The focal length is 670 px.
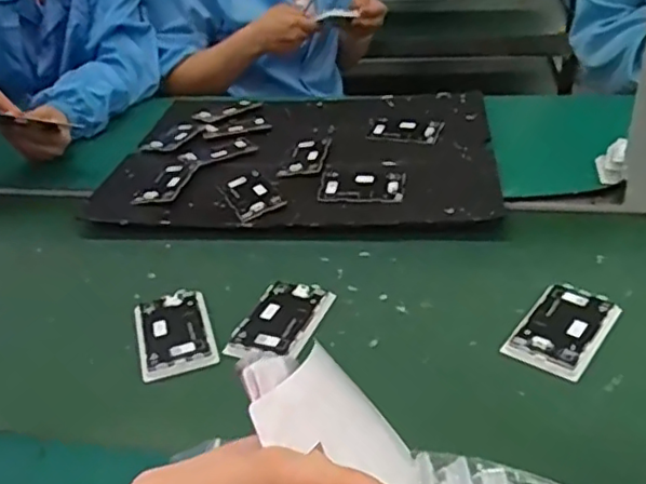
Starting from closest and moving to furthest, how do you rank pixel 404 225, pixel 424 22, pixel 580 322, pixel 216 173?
pixel 580 322 < pixel 404 225 < pixel 216 173 < pixel 424 22

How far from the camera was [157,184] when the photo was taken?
77.7 centimetres

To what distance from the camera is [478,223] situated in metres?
0.677

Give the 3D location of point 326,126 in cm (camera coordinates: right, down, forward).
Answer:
(0.5, -15.1, 88.1)

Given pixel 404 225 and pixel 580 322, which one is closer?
pixel 580 322

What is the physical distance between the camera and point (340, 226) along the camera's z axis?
0.711 m

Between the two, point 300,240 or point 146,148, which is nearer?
point 300,240

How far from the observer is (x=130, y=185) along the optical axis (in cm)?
77.8

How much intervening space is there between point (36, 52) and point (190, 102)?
0.829 ft

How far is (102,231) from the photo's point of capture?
0.726 m

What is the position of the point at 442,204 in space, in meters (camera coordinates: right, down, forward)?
(0.126, -0.039, 0.707)

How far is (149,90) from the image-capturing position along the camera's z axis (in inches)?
40.07

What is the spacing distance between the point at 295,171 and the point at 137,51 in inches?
15.56

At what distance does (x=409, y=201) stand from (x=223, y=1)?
0.491 m

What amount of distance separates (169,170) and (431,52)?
3.434 feet

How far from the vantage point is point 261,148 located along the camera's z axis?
33.16 inches

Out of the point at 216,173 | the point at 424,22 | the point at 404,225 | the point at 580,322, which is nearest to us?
the point at 580,322

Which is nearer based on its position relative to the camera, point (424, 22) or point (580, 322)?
point (580, 322)

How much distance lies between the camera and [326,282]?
642mm

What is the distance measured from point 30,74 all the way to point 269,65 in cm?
36.5

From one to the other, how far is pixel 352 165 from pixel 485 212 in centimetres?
16.8

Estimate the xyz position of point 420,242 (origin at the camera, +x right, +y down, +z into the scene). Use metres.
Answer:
(0.099, 0.001, 0.677)

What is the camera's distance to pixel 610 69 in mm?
956
